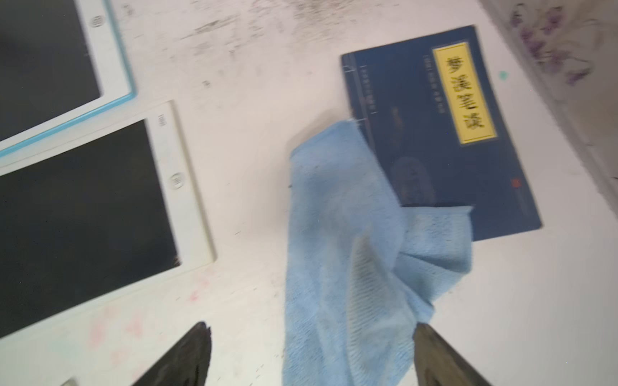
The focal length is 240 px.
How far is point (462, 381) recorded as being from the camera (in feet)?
0.218

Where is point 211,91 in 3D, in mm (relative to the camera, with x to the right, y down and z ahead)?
(-99, -95, 245)

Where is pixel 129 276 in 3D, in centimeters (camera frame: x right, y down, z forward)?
(-15.7, 6.8, 20.6)

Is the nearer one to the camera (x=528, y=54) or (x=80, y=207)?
(x=80, y=207)

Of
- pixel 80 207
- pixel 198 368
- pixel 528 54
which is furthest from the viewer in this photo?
pixel 528 54

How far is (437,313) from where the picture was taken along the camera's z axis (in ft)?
0.647

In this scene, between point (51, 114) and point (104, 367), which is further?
point (51, 114)

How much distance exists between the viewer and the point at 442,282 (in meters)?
0.197

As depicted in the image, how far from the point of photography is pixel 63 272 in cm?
20.7

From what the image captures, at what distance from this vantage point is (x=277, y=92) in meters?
0.243

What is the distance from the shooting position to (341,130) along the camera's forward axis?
0.667 ft

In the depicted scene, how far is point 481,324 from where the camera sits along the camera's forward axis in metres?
0.195

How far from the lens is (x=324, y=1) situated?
0.265 m

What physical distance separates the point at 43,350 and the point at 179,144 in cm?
19.7

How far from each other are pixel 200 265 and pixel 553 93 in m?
0.420

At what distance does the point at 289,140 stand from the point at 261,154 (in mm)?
30

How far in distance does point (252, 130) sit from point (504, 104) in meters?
0.242

